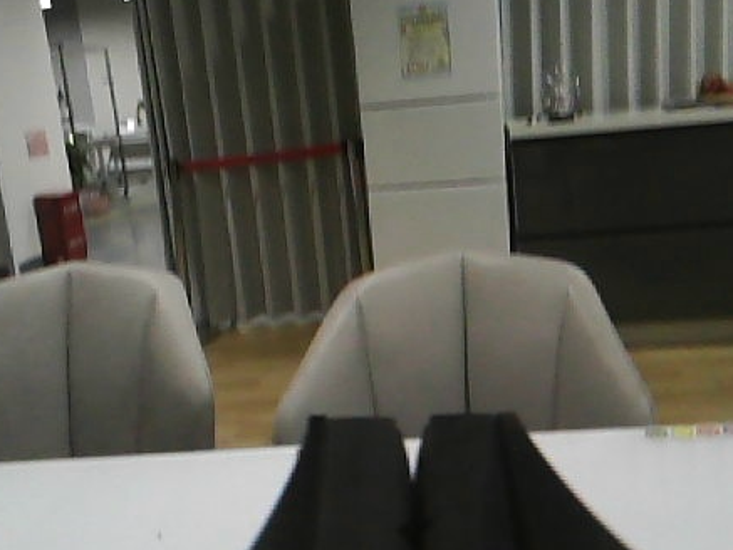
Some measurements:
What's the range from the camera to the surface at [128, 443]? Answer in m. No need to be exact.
Roughly 1.26 metres.
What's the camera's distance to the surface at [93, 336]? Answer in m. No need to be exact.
It's roughly 1.30 metres from the lens.
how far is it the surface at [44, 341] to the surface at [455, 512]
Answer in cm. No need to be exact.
The distance is about 131 centimetres.
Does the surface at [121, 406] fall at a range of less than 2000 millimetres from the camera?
yes
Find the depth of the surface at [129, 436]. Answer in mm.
That's 1259 millimetres.
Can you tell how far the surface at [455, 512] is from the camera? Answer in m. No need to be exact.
It's about 0.10 metres away.
